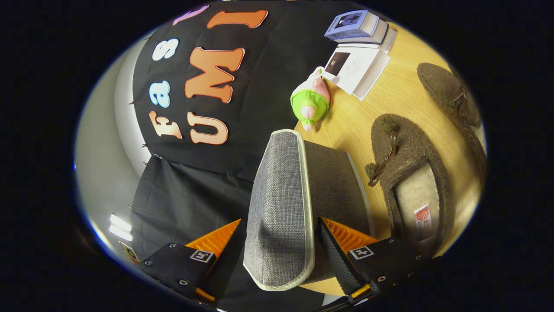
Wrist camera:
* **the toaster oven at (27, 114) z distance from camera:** not in this picture
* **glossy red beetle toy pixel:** no glossy red beetle toy visible
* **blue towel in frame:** no
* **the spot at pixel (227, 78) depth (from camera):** 56 centimetres
